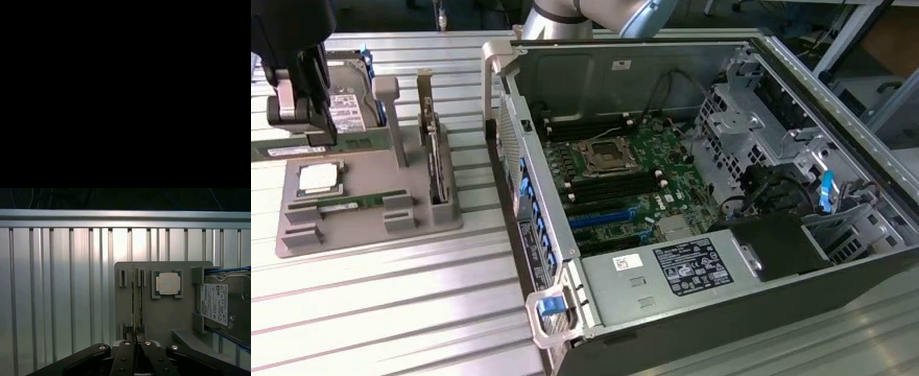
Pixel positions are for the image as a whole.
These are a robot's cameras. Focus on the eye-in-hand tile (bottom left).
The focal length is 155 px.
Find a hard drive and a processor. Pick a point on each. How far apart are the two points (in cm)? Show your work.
Hard drive: pixel (225, 305), depth ≈ 23.0 cm
Processor: pixel (167, 284), depth ≈ 30.5 cm
Offset across the image ≈ 7.4 cm
Depth offset = 30.5 - 23.0 = 7.5 cm
Total distance = sqrt(offset across the image^2 + depth offset^2) = sqrt(7.4^2 + 7.5^2) = 10.5 cm
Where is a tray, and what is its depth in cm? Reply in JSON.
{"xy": [164, 317], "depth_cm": 31.9}
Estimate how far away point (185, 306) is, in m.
0.322
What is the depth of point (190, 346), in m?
0.239
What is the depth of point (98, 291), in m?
0.320
